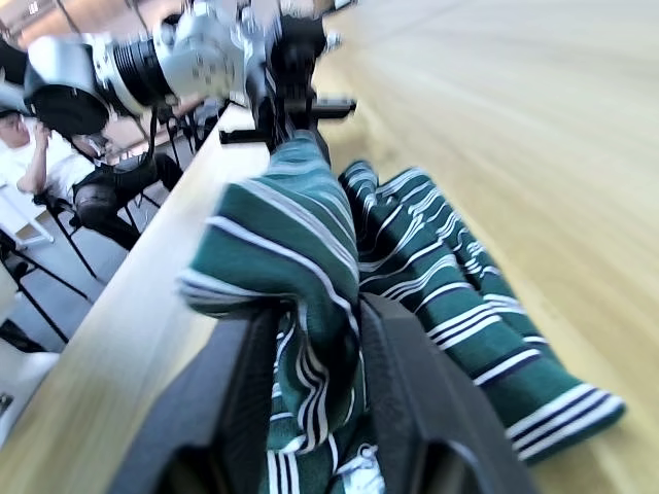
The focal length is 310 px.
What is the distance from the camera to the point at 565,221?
0.16m

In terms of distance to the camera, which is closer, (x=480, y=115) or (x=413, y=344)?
(x=413, y=344)

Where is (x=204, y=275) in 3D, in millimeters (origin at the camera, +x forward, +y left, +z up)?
(78, 31, -2)

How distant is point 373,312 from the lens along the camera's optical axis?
3.35 inches

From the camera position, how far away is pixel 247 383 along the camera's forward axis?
6.5 centimetres

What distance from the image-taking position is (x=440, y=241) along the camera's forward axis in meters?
0.17

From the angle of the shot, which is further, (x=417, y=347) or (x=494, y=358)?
(x=494, y=358)

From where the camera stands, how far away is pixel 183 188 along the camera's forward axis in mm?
455

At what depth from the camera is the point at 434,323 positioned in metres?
0.14

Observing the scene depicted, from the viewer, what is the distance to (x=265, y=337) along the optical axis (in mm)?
80

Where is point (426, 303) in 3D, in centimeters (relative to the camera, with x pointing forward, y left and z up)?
(14.4, -4.5, -1.7)

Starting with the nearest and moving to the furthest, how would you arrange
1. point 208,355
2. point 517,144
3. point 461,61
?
point 208,355 < point 517,144 < point 461,61

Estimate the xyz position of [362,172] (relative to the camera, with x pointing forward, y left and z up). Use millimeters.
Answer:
(242, -26, 72)

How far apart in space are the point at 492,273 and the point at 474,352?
0.05 meters

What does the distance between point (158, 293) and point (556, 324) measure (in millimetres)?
265

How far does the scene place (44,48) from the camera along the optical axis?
11.22 inches

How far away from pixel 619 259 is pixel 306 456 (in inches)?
5.93

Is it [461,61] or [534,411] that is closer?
[534,411]

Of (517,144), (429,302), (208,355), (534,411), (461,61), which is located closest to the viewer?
(208,355)

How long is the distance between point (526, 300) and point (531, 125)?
0.17m

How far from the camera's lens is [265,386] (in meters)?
0.08

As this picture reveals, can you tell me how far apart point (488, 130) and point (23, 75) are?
42.7 centimetres
